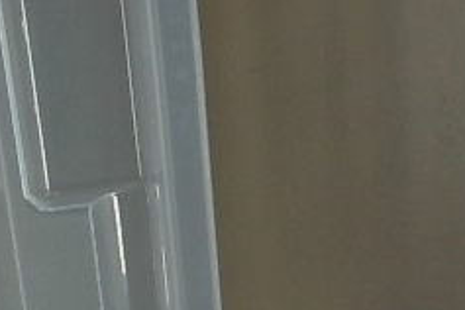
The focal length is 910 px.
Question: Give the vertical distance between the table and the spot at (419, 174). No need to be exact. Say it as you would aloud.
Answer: zero centimetres

